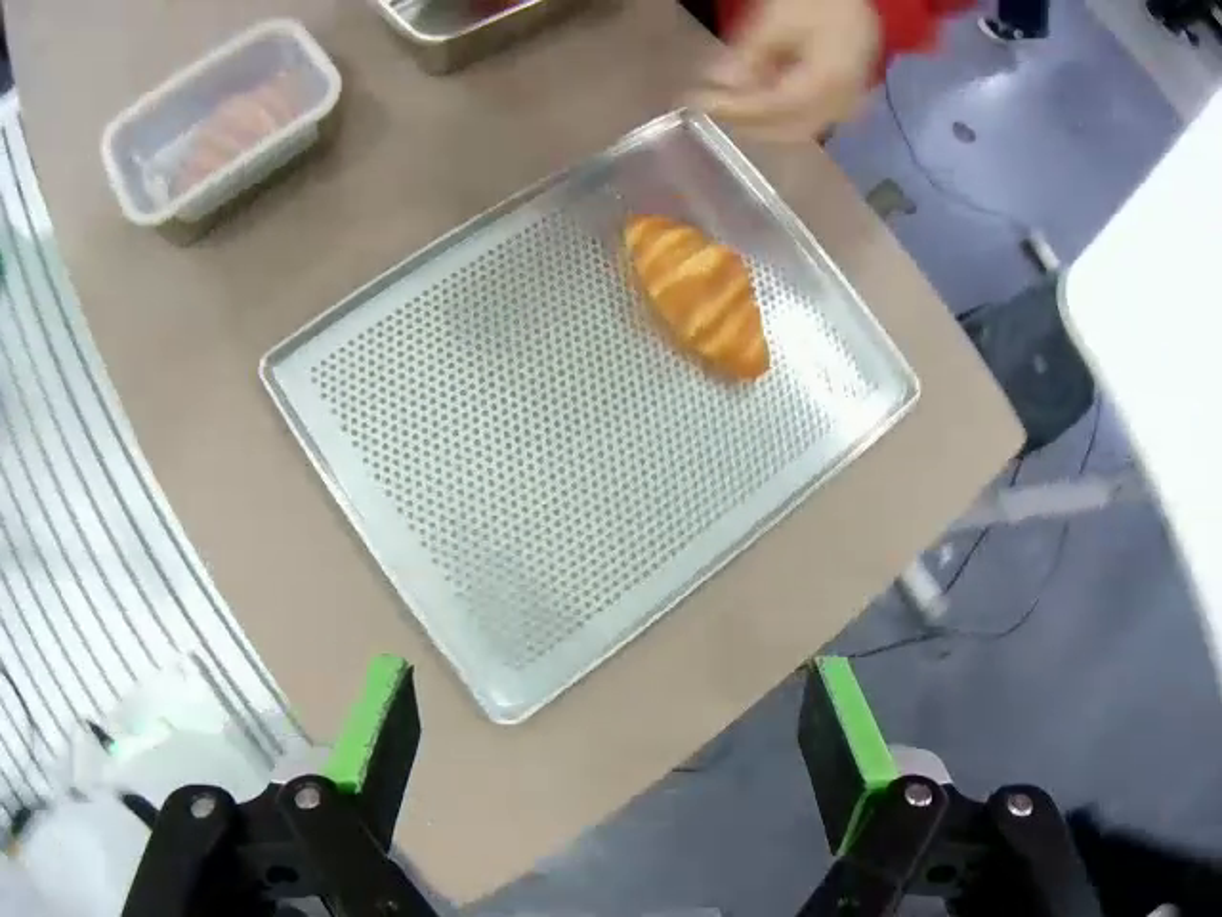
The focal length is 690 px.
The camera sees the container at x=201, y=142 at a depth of 431 mm.
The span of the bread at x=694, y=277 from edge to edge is 72 mm.
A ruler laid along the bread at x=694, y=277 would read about 131 mm.
